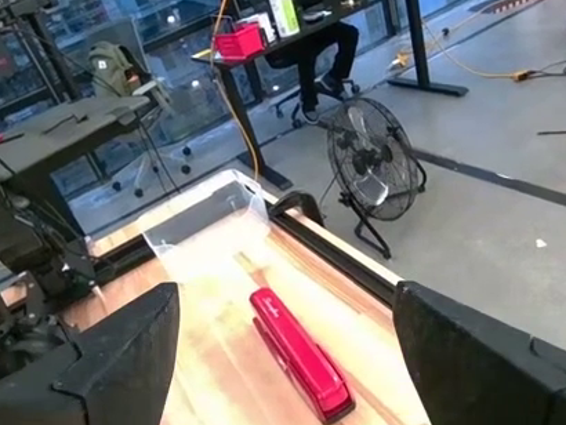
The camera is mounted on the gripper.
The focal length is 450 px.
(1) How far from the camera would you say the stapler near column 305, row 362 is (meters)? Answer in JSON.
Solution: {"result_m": 0.439}
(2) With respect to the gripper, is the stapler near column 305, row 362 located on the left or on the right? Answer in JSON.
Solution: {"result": "right"}
